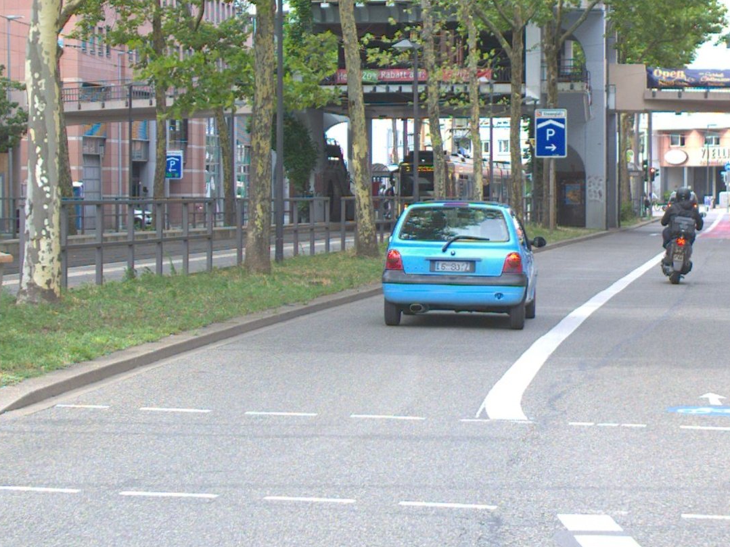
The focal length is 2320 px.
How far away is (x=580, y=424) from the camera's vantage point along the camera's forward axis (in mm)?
15256

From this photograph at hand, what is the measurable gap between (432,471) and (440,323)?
1302cm

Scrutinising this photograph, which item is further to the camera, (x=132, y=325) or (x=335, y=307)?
(x=335, y=307)

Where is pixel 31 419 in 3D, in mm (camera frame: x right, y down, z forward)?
(-2152, 937, 14946)

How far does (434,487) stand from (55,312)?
1122 centimetres

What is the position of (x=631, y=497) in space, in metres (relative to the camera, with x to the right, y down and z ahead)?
(1.34, 1.12, 11.70)

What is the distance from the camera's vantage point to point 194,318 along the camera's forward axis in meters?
23.2

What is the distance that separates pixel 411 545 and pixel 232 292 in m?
18.0

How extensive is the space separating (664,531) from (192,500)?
2.34m

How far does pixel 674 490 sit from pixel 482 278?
41.0 ft

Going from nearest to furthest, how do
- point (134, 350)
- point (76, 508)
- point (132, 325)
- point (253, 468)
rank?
point (76, 508)
point (253, 468)
point (134, 350)
point (132, 325)

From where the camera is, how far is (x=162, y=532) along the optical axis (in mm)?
10273

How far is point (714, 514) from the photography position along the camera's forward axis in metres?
11.4

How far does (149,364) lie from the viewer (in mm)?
18910

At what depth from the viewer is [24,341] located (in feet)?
63.7

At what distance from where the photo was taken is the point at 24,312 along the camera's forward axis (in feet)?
72.5

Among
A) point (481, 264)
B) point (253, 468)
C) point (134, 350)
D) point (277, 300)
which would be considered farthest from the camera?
point (277, 300)

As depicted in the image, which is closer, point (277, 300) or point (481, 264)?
point (481, 264)

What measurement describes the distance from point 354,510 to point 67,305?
1259 cm

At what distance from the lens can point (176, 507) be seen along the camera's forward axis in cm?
1112

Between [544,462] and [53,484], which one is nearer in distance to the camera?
[53,484]

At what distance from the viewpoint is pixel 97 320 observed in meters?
22.3

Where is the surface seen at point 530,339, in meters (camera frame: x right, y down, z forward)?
(1.65, 0.66, 23.23)
